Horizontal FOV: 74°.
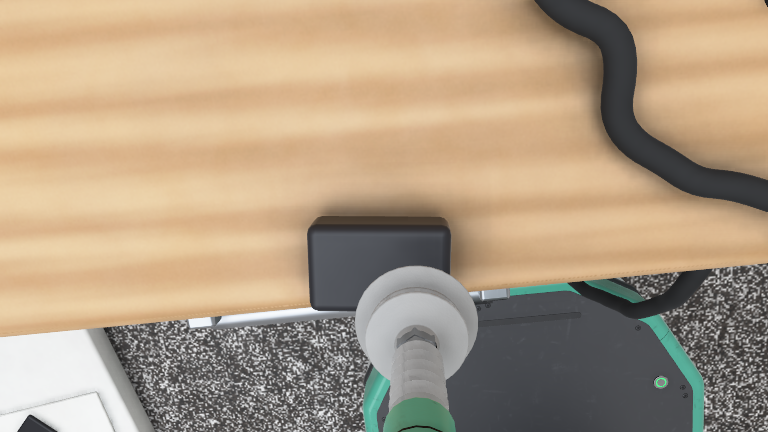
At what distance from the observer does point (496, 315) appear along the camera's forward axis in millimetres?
777

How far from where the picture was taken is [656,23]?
9.38 inches

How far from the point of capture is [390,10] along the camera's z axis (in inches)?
9.53

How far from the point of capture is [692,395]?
31.19 inches

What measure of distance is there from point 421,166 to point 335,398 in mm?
953

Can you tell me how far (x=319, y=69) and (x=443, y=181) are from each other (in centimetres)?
8.3

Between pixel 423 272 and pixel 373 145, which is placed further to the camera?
pixel 373 145

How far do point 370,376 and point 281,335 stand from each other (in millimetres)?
275

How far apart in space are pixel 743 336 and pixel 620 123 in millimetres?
1046

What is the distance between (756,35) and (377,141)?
18.4 centimetres

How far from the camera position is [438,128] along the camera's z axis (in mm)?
254

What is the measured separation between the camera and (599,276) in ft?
0.888

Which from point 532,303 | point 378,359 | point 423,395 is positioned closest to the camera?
point 423,395

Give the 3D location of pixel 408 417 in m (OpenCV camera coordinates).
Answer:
(0.006, 0.047, 0.118)

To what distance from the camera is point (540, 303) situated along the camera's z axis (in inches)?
30.29

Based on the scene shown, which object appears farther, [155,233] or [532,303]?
[532,303]

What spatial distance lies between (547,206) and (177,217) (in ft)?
0.636

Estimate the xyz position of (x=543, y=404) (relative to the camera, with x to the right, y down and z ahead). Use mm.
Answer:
(253, 299, 808)

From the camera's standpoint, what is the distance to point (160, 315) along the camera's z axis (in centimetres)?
28.5

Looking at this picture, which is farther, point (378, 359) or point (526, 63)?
point (526, 63)

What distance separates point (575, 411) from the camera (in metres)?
0.808

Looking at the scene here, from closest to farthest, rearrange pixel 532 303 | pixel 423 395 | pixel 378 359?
pixel 423 395 → pixel 378 359 → pixel 532 303

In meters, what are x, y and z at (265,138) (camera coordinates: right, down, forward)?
(-0.060, -0.039, 0.259)
